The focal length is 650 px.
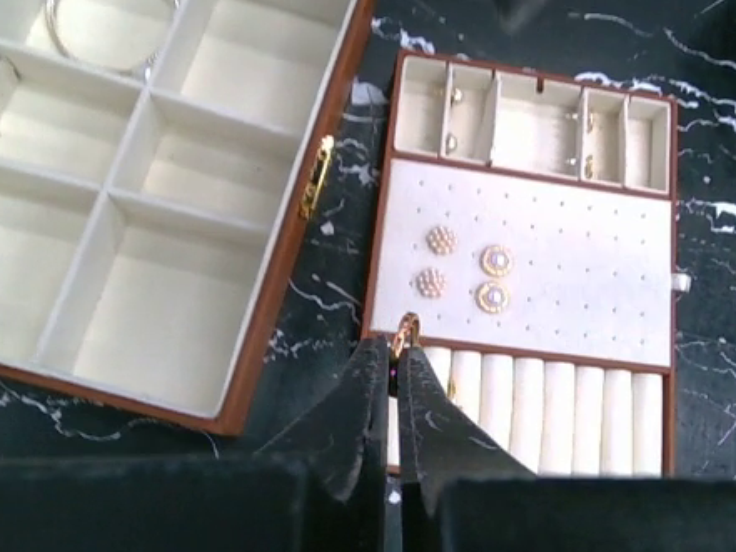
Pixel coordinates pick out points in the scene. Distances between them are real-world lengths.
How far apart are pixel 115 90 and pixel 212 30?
0.068 m

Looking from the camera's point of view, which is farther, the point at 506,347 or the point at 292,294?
the point at 292,294

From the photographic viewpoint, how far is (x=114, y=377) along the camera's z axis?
12.05 inches

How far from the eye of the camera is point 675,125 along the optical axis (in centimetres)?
34.4

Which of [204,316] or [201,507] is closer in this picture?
[201,507]

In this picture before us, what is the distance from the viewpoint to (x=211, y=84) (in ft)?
1.137

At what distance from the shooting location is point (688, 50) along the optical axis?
38.4cm

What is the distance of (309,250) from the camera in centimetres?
33.4

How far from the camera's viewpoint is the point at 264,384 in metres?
0.316

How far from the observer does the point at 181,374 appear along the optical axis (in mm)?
308

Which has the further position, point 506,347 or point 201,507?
point 506,347

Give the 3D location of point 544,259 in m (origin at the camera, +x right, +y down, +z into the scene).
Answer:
(0.088, -0.008, 0.318)

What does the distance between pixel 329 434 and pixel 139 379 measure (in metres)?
0.240

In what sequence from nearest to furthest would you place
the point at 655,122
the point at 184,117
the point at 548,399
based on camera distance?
the point at 548,399 < the point at 184,117 < the point at 655,122

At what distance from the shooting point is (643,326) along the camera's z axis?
31.3cm

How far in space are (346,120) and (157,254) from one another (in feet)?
0.396

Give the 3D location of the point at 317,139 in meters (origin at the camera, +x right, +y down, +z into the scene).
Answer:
(-0.022, -0.060, 0.286)

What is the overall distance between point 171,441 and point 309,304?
0.091 metres

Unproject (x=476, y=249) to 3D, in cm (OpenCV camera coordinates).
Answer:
(5.3, -1.3, 31.7)

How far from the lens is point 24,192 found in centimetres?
32.1

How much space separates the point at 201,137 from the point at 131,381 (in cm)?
12.6

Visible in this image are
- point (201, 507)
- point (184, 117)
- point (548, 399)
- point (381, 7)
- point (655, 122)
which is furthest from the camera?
point (381, 7)

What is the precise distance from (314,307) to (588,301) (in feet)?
0.444
